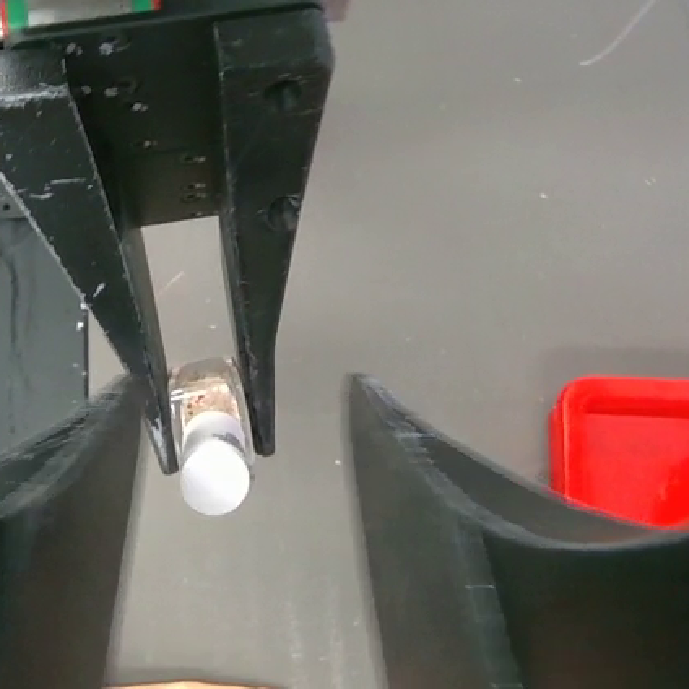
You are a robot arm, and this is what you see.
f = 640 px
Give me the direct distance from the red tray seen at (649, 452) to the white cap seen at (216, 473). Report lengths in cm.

44.5 centimeters

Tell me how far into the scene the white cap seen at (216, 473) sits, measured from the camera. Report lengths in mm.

138 millimeters

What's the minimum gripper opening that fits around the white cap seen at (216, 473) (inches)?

0.6 inches

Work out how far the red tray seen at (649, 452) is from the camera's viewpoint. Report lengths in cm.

46.4 centimeters

